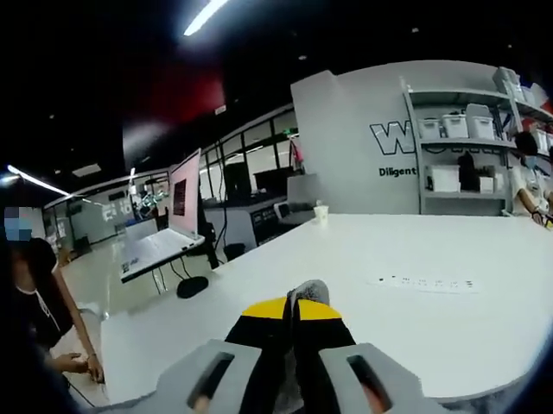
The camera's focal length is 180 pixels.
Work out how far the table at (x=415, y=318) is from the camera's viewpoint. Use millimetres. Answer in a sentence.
The table at (x=415, y=318) is at a depth of 216 mm.
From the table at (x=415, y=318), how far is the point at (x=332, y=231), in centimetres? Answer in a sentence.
The segment joining the table at (x=415, y=318) and the point at (x=332, y=231) has a length of 55.1 cm.
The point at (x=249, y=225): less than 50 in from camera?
No.
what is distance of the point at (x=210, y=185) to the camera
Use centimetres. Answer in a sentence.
The depth of the point at (x=210, y=185) is 525.7 cm.
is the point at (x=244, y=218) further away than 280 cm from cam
No.
